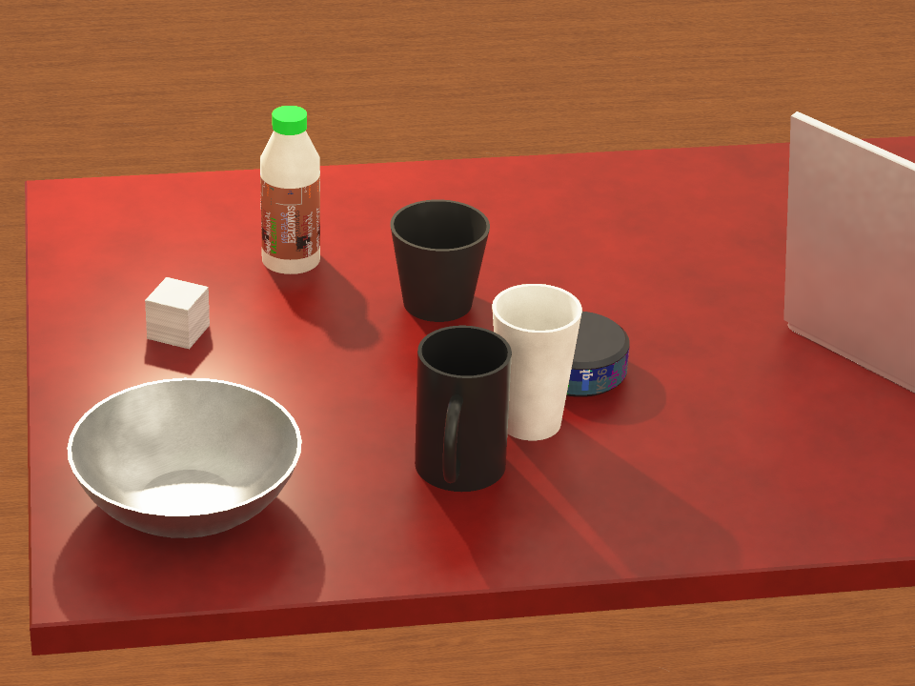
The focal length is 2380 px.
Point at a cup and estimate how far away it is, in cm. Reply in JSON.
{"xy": [538, 354], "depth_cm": 185.9}
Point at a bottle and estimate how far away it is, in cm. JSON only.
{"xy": [290, 195], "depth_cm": 206.8}
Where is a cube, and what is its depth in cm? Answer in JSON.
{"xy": [177, 312], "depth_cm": 199.3}
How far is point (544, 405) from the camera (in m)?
1.894
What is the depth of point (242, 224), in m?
2.181
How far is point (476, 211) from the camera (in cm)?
205.8
